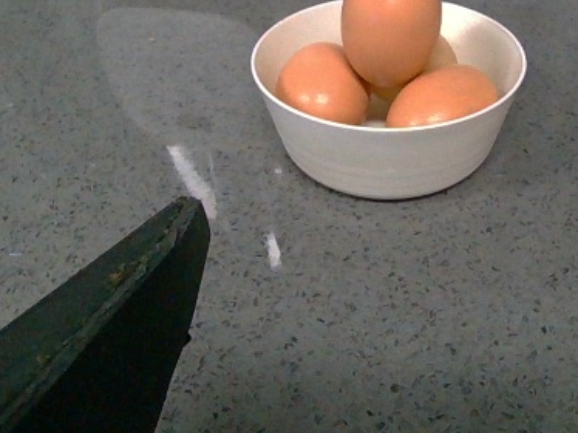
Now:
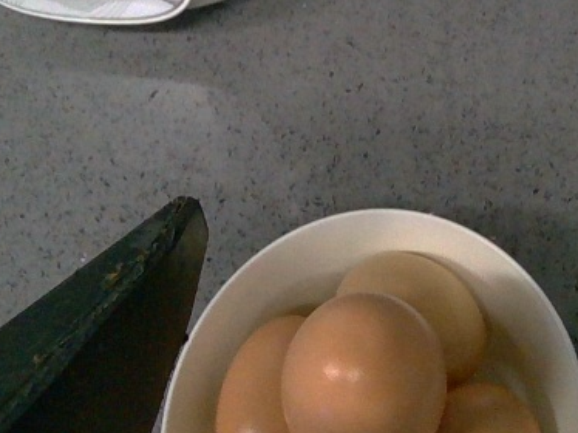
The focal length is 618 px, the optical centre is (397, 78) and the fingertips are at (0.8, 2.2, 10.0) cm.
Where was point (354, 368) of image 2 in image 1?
out of view
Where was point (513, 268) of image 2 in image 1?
[478, 17]
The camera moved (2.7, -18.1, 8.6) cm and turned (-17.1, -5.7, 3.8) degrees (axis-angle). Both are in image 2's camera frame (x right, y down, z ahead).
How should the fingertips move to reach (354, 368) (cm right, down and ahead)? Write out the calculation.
In image 1: out of view, so can't triangulate
Estimated depth ≈ 14.6 cm
Right of the camera = (x - centre x) × depth / focal length = (354 - 397) × 14.6 / 618 = -1.0 cm
Down from the camera = (y - centre y) × depth / focal length = (368 - 78) × 14.6 / 618 = 6.9 cm
From the fingertips = (right, down, depth) - fingertips = (-1.0, 6.9, 14.6) - (0.8, 2.2, 10.0) = (-1.8, 4.7, 4.6) cm
Between the fingers? no
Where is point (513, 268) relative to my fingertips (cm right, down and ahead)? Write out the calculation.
In image 1: (478, 17)
Lens distortion: small
With the camera's turn undone = (478, 17) rotated by (17.1, 5.7, -3.8) degrees = (540, -192)
Disparity in y = -192 - 268 = -460 px
Pixels from centre = -192 - 78 = -270 px
Depth = (focal length × move down - pixels from centre × move ahead) / disparity = (618 × (-18.1) - (-270) × 8.6) / (-460) = (-11185.8 - (-2322)) / (-460) = -8863.8 / (-460) = 19.3 cm
Right of the camera = (x - centre x) × depth / focal length = (513 - 397) × 19.3 / 618 = 3.6 cm
Down from the camera = (y - centre y) × depth / focal length = (268 - 78) × 19.3 / 618 = 5.9 cm
From the fingertips = (right, down, depth) - fingertips = (3.6, 5.9, 19.3) - (0.8, 2.2, 10.0) = (2.8, 3.7, 9.3) cm
Between the fingers? no
